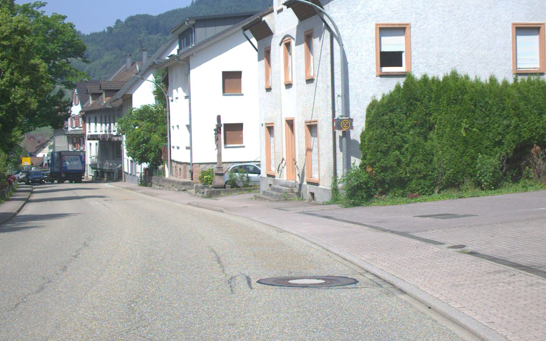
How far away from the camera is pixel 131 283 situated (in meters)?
13.0

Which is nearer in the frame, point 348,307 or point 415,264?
point 348,307

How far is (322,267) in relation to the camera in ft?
49.0

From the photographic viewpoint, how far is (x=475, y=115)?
30.8 m

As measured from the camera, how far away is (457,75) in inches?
1226

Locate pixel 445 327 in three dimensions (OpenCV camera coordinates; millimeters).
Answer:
(1578, 1427, 9551)

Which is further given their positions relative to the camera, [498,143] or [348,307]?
[498,143]

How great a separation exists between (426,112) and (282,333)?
22.2 meters

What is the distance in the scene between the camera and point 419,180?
3088 cm

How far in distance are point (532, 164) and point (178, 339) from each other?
82.1 ft

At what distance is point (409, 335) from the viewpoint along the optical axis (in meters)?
9.11

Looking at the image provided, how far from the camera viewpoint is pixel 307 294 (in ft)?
39.4

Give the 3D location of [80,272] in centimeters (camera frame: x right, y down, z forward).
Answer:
(-266, 140, 1439)

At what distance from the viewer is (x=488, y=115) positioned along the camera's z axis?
3095 cm

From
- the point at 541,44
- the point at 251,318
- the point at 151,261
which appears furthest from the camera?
the point at 541,44

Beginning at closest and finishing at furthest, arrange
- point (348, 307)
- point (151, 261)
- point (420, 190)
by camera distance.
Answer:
point (348, 307), point (151, 261), point (420, 190)

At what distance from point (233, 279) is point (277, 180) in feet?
103

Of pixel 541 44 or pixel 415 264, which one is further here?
pixel 541 44

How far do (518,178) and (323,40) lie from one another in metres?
8.73

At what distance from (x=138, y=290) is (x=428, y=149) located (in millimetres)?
19559

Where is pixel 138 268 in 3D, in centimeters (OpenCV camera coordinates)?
(-189, 138, 1469)

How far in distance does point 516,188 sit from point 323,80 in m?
8.72

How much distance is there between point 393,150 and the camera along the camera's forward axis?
100.0 feet
